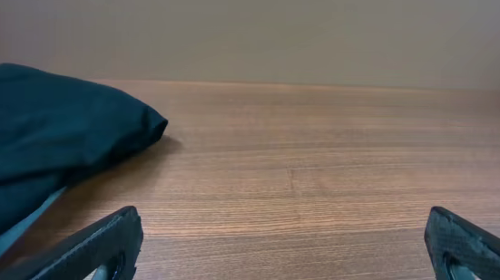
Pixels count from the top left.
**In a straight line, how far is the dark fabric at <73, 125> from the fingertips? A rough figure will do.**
about 33 centimeters

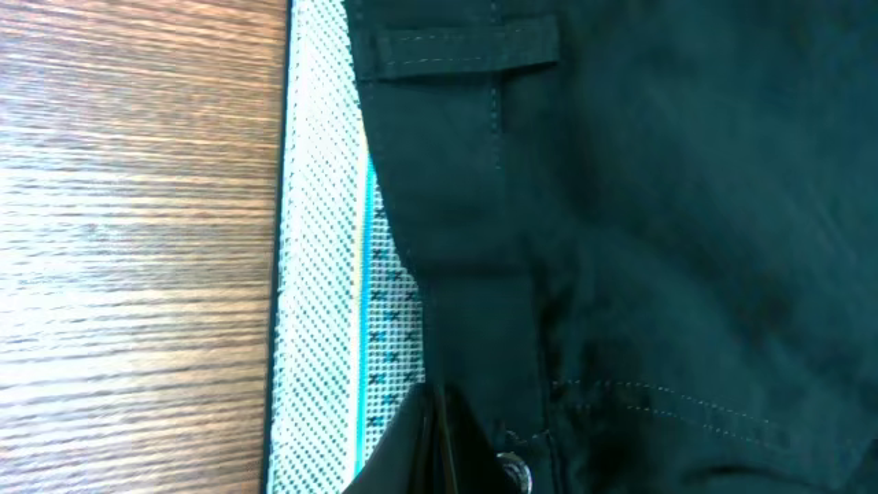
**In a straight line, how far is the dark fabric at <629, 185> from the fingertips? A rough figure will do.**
about 10 centimeters

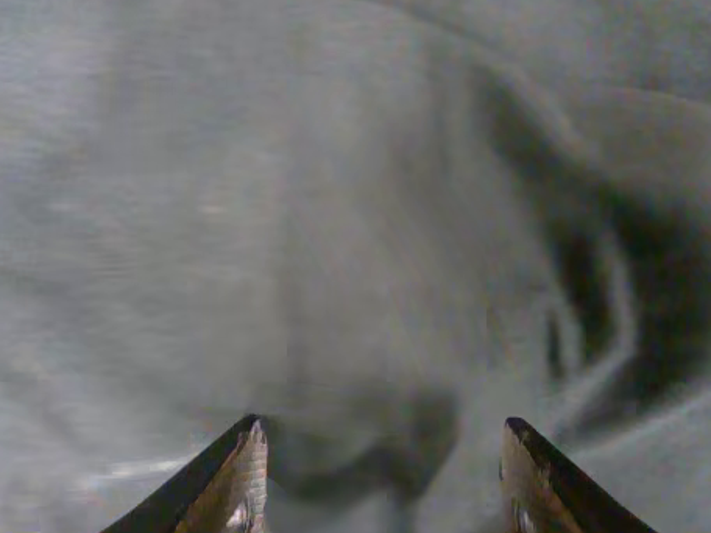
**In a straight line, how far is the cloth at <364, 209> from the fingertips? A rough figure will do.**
about 6 centimeters

